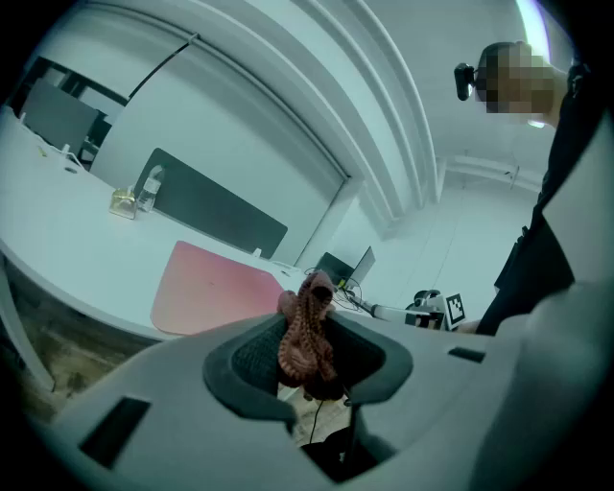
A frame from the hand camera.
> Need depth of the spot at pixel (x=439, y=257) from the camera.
56.1 inches
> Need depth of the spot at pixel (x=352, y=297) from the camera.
50.8 inches
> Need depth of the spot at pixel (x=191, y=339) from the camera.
2.2 inches
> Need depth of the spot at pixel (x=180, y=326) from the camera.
6.8 inches
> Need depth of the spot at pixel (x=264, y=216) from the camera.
30.5 inches
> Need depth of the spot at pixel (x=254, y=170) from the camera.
35.3 inches
